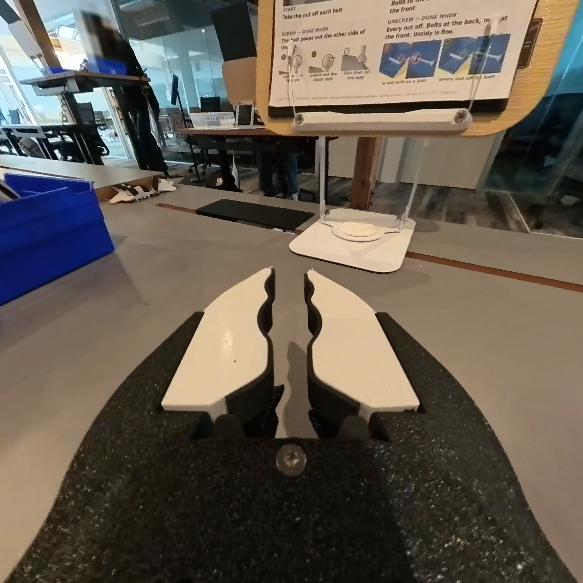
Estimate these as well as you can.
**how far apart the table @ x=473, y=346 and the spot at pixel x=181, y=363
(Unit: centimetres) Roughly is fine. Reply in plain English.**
roughly 25cm

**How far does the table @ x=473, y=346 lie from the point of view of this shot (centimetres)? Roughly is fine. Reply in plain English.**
I'd say 22cm.

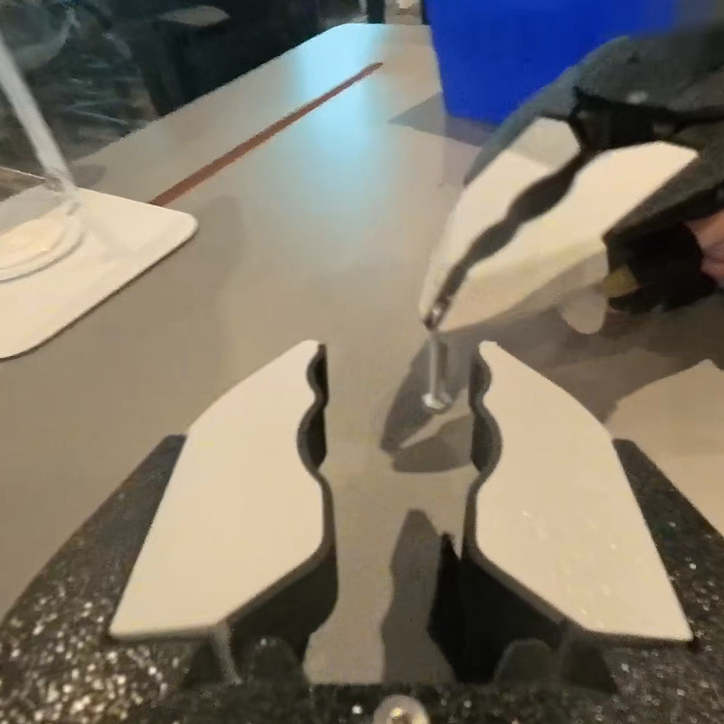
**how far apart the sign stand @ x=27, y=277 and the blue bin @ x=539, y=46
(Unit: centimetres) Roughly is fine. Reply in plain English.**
roughly 40cm

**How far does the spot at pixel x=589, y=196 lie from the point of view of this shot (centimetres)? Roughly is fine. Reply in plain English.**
I'd say 15cm.

